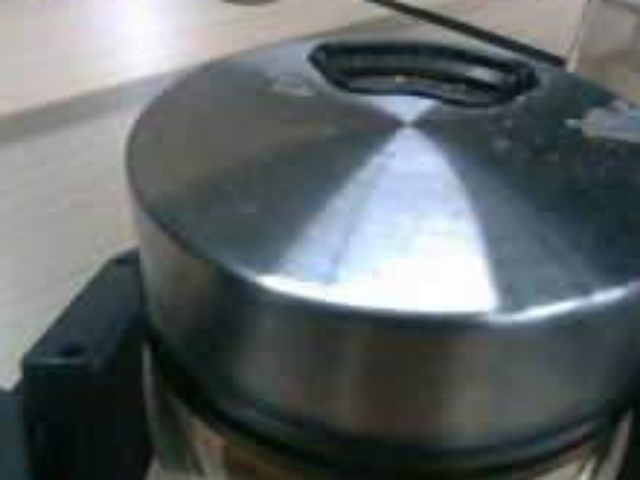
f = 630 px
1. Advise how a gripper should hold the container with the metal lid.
Grip it firmly around the sides, keeping it upright.
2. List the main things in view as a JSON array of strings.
["glass container with metal lid", "black gripper part", "light wood-grain surface", "dark cable or thin strip", "clear object at the upper right edge"]
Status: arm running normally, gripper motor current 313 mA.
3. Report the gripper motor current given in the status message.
313 mA
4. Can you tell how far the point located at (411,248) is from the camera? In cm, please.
The range from the camera to the point located at (411,248) is 4.9 centimetres.
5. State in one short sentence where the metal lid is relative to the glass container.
The metal lid is on top of the glass container.
